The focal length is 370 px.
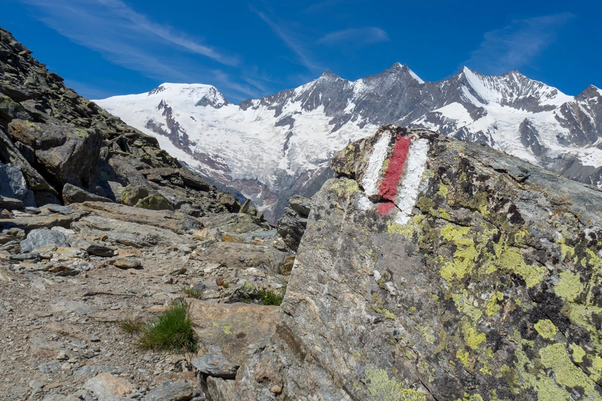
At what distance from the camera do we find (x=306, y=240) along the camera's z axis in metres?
5.68

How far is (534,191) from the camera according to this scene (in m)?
3.95

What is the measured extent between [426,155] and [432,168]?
21 cm

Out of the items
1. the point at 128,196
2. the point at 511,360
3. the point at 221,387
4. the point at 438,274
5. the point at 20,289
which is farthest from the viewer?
the point at 128,196

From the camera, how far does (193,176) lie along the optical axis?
122ft

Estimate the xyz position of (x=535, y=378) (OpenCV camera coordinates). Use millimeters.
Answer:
(2194, 1661, 3479)

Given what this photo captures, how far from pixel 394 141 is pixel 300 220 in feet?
28.2

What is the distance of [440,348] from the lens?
4035 mm

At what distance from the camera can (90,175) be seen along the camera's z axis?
1920cm

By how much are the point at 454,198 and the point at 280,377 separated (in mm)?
3251

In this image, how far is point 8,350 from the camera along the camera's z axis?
516 centimetres

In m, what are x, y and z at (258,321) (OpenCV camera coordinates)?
(-0.73, 2.09, 6.42)

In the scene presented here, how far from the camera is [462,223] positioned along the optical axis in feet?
14.1

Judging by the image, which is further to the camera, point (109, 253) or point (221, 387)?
point (109, 253)

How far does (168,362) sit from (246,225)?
1496 centimetres

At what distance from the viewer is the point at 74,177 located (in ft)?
56.6

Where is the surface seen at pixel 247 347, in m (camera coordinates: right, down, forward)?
(-0.83, 2.29, 5.80)

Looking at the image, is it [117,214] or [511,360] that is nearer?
[511,360]

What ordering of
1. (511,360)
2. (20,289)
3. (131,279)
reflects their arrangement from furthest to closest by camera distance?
1. (131,279)
2. (20,289)
3. (511,360)

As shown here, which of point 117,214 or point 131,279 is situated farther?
point 117,214

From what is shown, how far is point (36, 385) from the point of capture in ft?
15.1

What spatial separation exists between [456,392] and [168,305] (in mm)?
5335

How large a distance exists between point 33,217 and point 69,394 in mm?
8807
